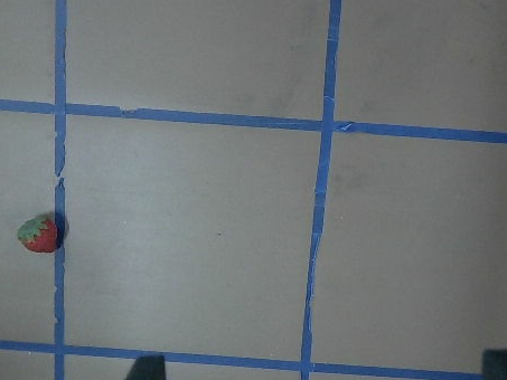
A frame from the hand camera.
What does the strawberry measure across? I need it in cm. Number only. 3.3
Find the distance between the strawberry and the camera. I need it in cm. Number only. 46.5
